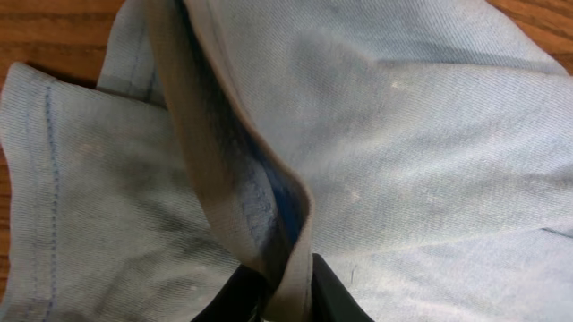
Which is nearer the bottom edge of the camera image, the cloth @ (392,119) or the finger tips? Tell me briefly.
The finger tips are closer to the bottom edge than the cloth @ (392,119).

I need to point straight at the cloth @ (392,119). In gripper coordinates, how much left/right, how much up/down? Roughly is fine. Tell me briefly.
Shift 4 cm to the right and 4 cm up.

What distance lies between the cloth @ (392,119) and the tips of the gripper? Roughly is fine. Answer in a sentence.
Right now, the cloth @ (392,119) is 7 cm from the gripper tips.

